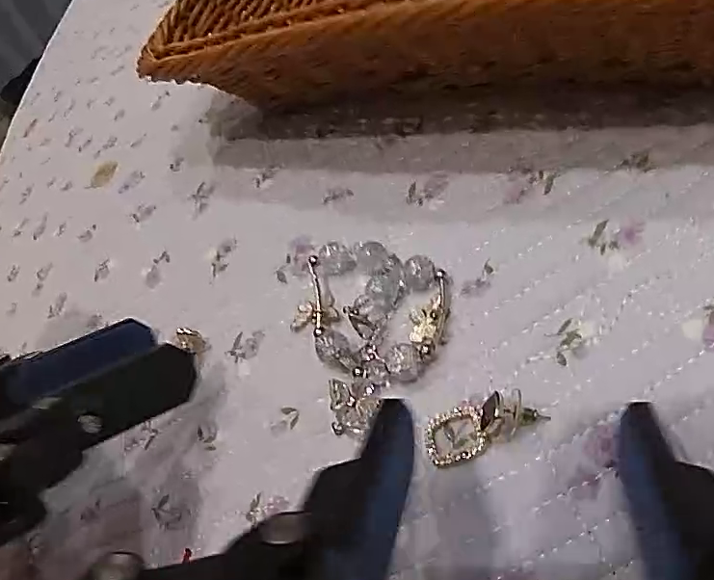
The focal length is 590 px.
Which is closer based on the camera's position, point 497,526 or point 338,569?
point 338,569

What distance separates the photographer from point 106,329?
0.689ft

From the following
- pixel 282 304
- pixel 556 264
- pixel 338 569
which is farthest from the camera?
pixel 282 304

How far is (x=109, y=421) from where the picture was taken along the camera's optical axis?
0.157 metres

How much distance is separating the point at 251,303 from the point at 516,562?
0.121 meters

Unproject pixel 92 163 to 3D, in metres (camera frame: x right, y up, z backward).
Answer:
(-0.165, 0.072, -0.330)

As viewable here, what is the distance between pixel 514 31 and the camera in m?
0.152

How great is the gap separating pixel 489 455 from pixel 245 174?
0.159 m

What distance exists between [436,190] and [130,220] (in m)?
0.157

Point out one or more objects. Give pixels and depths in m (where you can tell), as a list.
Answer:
- clear-bead bracelet [377,318]
- brown wicker basket [521,39]: 0.158 m

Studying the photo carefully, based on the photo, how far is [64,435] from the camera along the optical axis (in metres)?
0.142

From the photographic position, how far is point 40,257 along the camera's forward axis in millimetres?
300

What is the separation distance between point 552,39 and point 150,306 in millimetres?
174

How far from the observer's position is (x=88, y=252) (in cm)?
27.3

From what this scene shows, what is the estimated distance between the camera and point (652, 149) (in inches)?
6.10

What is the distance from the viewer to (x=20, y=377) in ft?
0.622

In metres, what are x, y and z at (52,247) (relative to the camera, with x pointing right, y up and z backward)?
(-0.172, 0.021, -0.298)

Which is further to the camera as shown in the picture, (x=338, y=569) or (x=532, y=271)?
(x=532, y=271)
